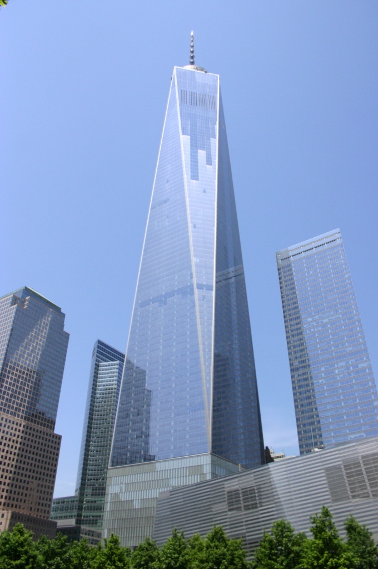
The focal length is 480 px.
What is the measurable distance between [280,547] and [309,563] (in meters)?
6.82

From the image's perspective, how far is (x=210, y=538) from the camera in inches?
2616

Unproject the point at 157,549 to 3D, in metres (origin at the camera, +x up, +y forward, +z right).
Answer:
(-39.59, 72.12, -4.68)

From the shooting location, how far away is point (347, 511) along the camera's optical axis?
75750 millimetres

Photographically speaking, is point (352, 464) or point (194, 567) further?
point (352, 464)

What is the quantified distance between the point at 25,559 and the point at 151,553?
70.5ft

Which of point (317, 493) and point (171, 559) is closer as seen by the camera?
point (171, 559)

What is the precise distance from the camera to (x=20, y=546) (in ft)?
254

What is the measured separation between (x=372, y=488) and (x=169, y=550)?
32.7m

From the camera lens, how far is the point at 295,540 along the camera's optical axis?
59062 millimetres

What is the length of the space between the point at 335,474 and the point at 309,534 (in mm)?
10426

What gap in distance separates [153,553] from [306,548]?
83.3 feet

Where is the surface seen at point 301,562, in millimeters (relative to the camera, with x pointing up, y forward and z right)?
(-32494, 56594, 13108)

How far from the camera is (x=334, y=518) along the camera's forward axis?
7619cm

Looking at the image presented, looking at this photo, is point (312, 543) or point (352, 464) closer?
point (312, 543)

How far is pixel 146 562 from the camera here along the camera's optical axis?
228 ft

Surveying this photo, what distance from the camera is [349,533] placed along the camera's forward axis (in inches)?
2537

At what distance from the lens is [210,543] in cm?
6500

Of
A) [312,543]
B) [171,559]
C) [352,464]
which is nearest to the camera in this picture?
[312,543]

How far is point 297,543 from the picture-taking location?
58.9m

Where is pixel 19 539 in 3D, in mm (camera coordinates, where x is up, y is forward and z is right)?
(-40935, 77500, -27215)

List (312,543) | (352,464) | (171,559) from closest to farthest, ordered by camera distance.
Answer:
(312,543) < (171,559) < (352,464)

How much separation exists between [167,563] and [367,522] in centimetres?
3124
